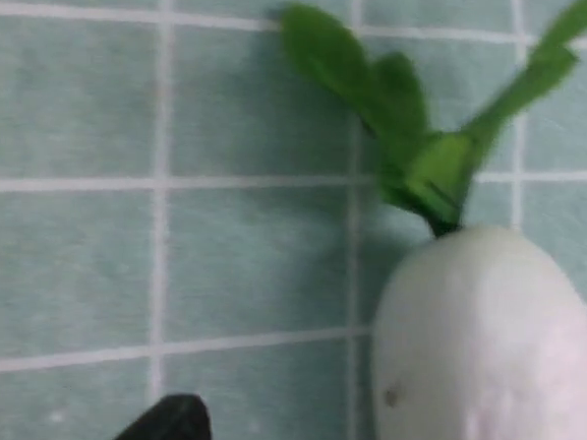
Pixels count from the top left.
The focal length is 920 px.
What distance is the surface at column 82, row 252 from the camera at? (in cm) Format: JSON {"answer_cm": 22}
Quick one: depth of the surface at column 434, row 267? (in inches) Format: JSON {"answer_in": 8}
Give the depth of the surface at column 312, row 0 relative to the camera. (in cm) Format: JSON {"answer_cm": 24}
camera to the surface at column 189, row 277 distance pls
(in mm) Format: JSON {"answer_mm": 228}
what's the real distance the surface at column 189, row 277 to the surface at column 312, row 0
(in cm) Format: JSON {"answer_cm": 8}
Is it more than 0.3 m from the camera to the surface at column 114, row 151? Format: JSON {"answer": false}
